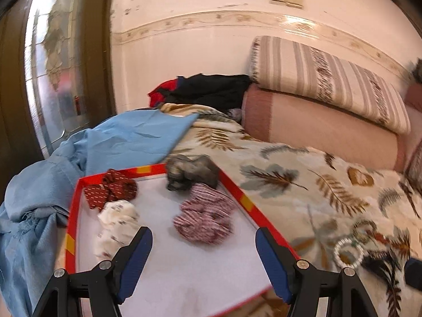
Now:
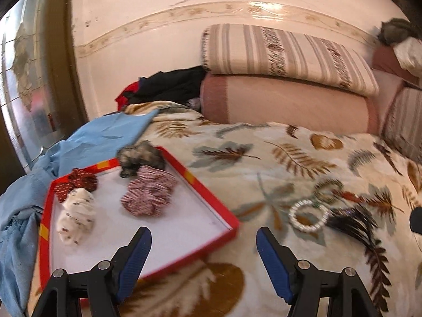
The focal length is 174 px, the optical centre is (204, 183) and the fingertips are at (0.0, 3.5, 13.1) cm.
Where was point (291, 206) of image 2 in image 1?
[335, 244]
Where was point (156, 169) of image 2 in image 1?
[214, 190]
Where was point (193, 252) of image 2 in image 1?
[259, 292]
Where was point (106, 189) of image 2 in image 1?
[148, 200]
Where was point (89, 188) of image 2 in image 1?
[129, 197]
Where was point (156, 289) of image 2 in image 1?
out of view
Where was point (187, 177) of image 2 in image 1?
[243, 202]
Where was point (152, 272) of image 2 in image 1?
[219, 312]
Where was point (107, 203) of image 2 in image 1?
[150, 217]
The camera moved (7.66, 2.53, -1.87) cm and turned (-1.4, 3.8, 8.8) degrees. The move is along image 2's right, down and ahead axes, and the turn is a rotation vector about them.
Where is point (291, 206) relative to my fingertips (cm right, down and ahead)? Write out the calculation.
Same point in image 1: (335, 244)
Lens distortion: too large to triangulate
Depth ≈ 25.0 cm
Right of the camera ≈ 13.7 cm
Down from the camera ≈ 3.7 cm
Offset = (right, down, depth) - fingertips = (13.7, 3.7, 25.0) - (0.0, 3.5, 13.1) = (13.7, 0.2, 11.9) cm
Would the fingertips close on that exact spot? no
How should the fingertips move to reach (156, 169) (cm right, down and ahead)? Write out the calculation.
Same point in image 1: (214, 190)
Lens distortion: small
With the camera's turn undone = (214, 190) rotated by (1.4, -3.8, -8.8) degrees = (203, 185)
Shift in x = 203 - 156 = 47 px
Pixels from centre = 203 - 204 = -1 px
Depth = (focal length × move right - pixels from centre × move ahead) / shift = (174 × 7.66 - (-1) × (-1.87)) / 47 = (1332.84 - 1.87) / 47 = 1330.97 / 47 = 28.3 cm
Right of the camera ≈ -8.1 cm
Down from the camera ≈ -2.2 cm
Offset = (right, down, depth) - fingertips = (-8.1, -2.2, 28.3) - (0.0, 3.5, 13.1) = (-8.1, -5.7, 15.2) cm
Would the fingertips close on that exact spot? no
